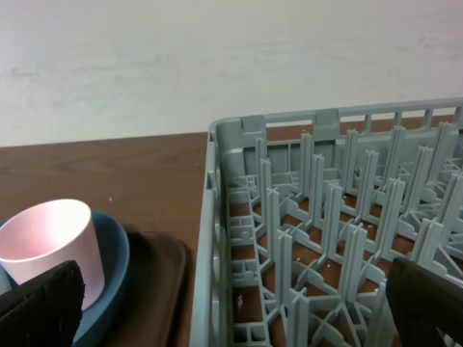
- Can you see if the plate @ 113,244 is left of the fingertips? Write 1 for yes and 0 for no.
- 1
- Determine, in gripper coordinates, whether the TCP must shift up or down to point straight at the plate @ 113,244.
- Down.
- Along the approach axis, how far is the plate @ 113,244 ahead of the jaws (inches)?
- Approximately 7.1 in.
